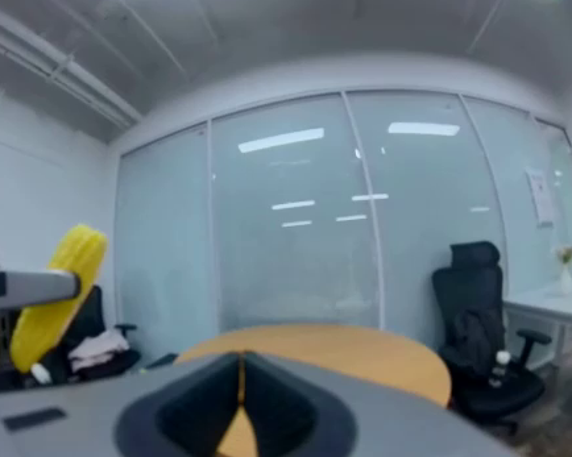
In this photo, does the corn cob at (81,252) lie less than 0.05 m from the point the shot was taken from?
no

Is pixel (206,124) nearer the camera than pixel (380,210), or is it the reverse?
pixel (380,210)

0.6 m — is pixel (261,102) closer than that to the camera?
no

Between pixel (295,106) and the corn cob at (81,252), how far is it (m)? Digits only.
1.68

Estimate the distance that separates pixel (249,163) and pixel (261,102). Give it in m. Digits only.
0.55

